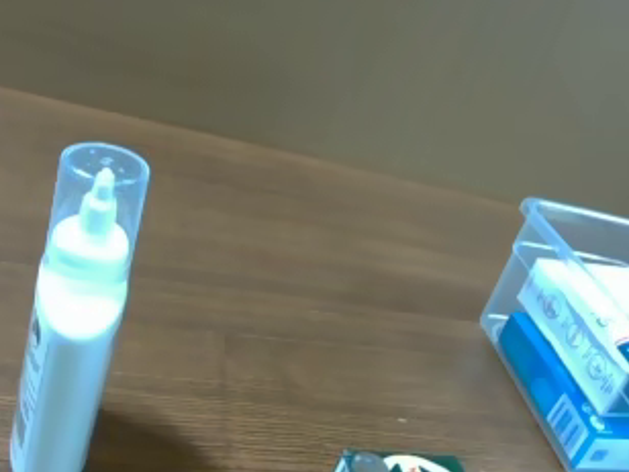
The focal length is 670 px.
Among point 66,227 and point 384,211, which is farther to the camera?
point 384,211

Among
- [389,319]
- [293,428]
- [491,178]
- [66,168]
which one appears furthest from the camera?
[491,178]

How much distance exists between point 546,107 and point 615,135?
93 millimetres

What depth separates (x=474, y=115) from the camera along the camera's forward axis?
647mm

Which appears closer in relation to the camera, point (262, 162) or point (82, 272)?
point (82, 272)

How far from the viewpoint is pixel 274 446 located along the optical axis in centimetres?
32.8

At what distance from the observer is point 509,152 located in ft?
2.220

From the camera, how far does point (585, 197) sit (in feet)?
2.378

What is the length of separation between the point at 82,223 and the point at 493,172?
0.544m

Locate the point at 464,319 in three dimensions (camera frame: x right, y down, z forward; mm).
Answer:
(109, 61, 483)

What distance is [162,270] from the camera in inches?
16.50

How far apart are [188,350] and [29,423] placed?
12.5 centimetres

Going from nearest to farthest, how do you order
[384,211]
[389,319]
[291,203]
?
[389,319], [291,203], [384,211]

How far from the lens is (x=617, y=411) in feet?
1.183

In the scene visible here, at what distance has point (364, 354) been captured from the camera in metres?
0.413

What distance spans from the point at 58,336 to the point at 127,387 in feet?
0.386

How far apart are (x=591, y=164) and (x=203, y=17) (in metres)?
0.429

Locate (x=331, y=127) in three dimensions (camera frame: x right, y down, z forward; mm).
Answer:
(17, -103, 631)

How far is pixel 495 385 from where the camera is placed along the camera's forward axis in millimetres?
426

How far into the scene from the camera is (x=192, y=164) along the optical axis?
55.5 cm

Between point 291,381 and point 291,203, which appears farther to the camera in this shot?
point 291,203

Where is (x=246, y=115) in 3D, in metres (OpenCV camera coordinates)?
(-0.063, -0.111, 0.611)

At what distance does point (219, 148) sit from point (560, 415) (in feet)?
1.185
